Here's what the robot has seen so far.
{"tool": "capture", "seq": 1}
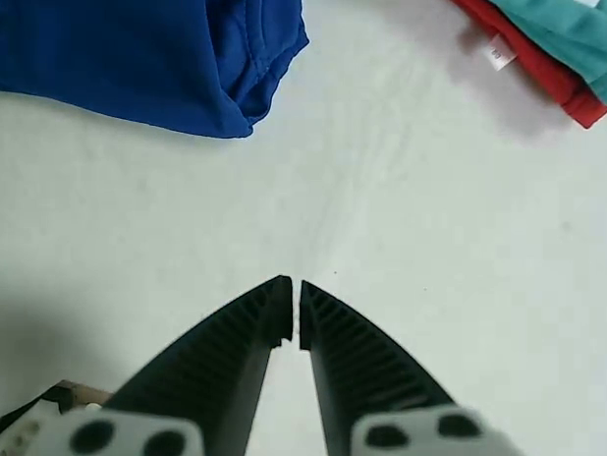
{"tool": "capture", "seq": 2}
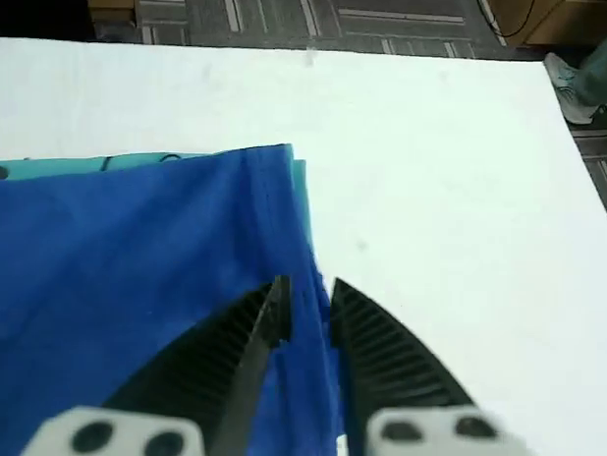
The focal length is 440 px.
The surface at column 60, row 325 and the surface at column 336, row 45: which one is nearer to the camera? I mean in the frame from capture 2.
The surface at column 60, row 325 is closest.
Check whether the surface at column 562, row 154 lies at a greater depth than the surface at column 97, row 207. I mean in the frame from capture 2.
Yes.
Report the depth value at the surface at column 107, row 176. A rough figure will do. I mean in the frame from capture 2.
The camera is 21 centimeters from the surface at column 107, row 176.
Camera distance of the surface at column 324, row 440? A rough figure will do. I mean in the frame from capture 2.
18 centimeters from the camera.
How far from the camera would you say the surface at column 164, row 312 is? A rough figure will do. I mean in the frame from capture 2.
Looks like 19 centimeters.
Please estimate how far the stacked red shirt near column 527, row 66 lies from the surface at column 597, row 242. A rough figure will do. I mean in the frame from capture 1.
Roughly 12 centimeters in a straight line.
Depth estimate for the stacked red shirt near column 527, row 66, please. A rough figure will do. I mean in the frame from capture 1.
That's 22 centimeters.
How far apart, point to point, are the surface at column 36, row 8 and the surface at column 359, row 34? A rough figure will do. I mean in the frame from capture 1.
Roughly 15 centimeters.
